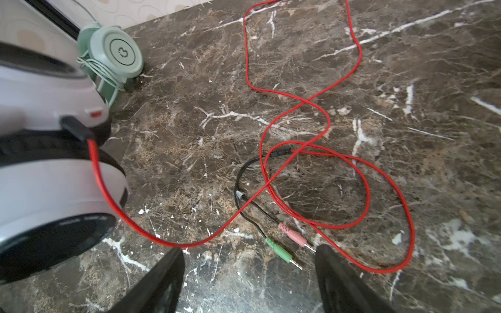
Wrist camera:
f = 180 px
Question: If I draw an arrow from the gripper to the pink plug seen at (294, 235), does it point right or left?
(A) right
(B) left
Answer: A

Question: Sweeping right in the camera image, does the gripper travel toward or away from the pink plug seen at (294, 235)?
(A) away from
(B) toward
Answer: B

